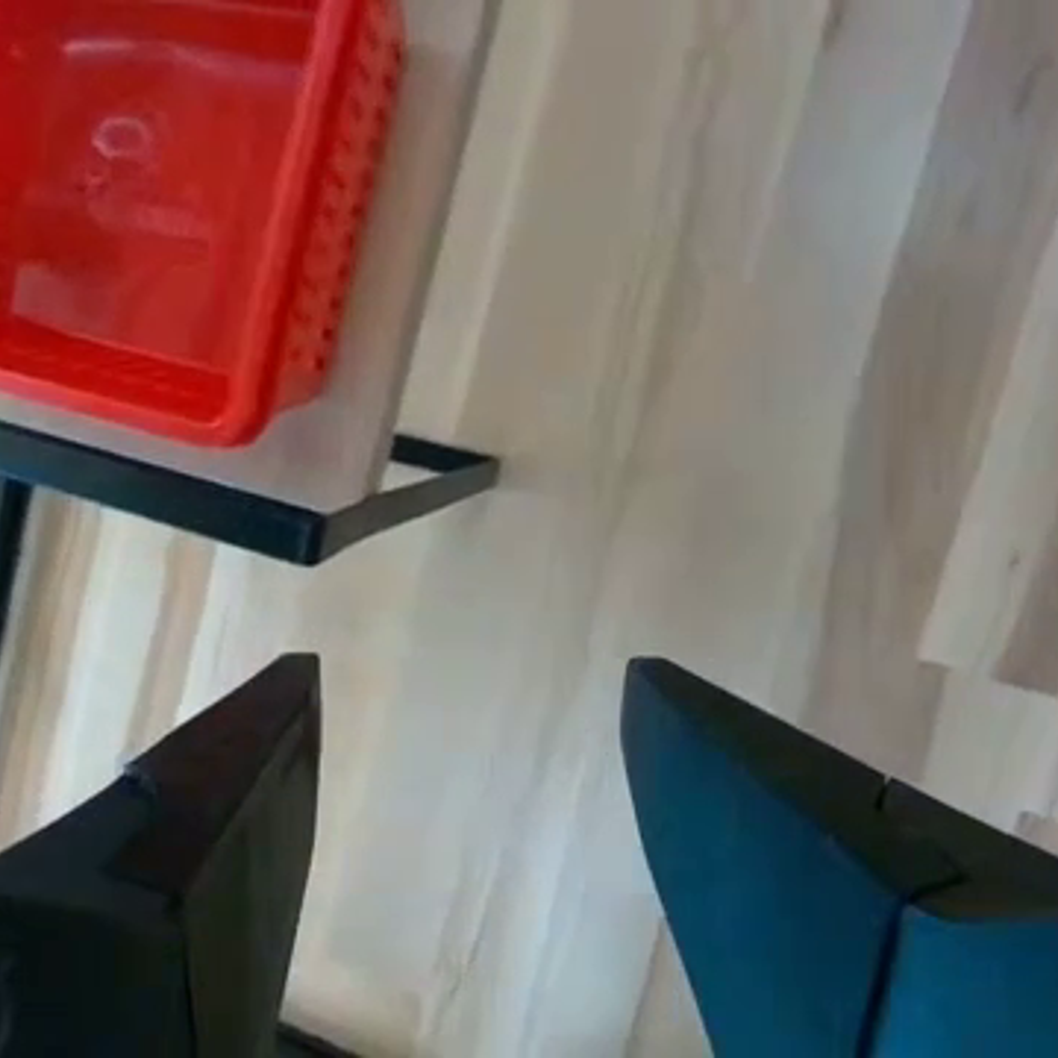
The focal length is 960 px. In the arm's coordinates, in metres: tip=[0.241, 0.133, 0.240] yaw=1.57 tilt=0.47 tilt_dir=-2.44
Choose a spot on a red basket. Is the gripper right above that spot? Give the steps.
Red basket: at (22, 192)
Spot straight below the gripper: (651, 591)
Gap right in the image ≈ -0.150 m
Gap up in the image ≈ 0.112 m
Image right, in the arm's axes = (cos(yaw), sin(yaw)) = (cos(1.57), sin(1.57)) = (0.001, 1.000)
Image up, in the arm's axes = (-sin(yaw), cos(yaw)) = (-1.000, 0.001)
Move = gap right × image right + gap up × image up = -0.150 × (0.001, 1.000) + 0.112 × (-1.000, 0.001) = (-0.112, -0.150) m
Goal = tip + move = (0.241, 0.133) + (-0.112, -0.150) = (0.129, -0.017) m
Distance to move = √((-0.112)² + (-0.150)²) = 0.187 m
Lined up (within 0.02 m)? 0.187 ≥ 0.02, so no
